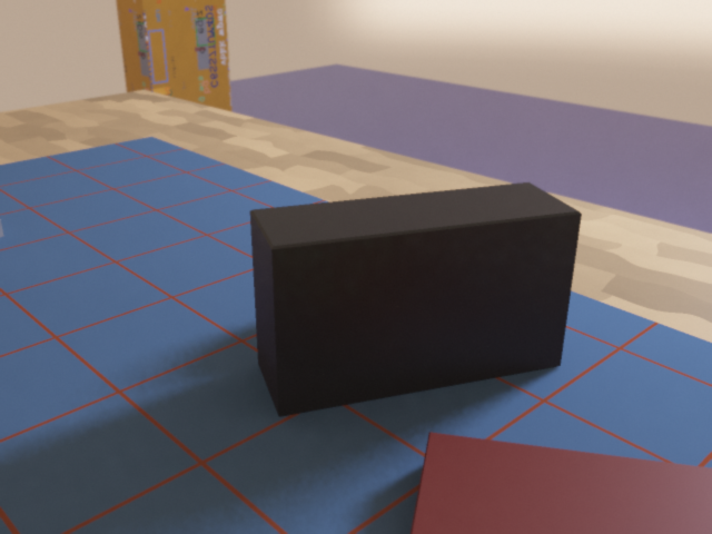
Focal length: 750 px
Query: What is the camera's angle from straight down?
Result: ~66°
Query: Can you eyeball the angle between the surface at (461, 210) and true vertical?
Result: ~90°
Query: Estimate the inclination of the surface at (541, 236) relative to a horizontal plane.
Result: ~90°
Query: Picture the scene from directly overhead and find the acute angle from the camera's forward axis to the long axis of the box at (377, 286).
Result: ~72°
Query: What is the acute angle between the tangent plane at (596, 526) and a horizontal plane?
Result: ~0°
